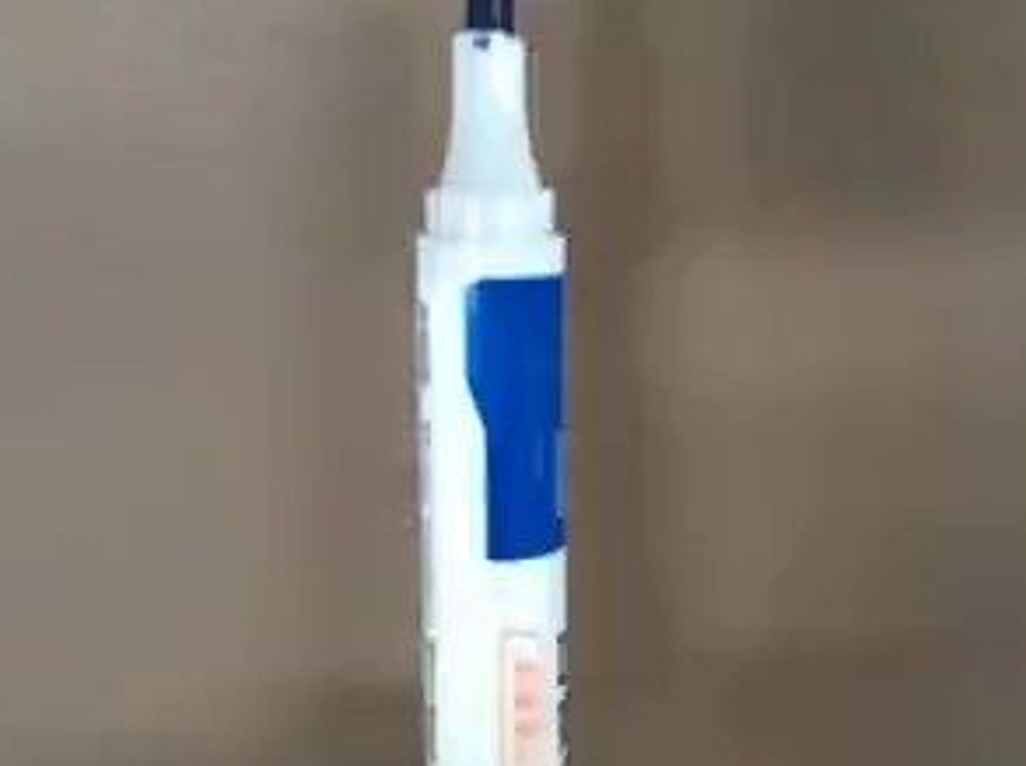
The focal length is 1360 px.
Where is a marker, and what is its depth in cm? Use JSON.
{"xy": [488, 253], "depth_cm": 12.0}
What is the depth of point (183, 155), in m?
0.158
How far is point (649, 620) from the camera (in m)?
0.175
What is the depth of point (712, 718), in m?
0.179
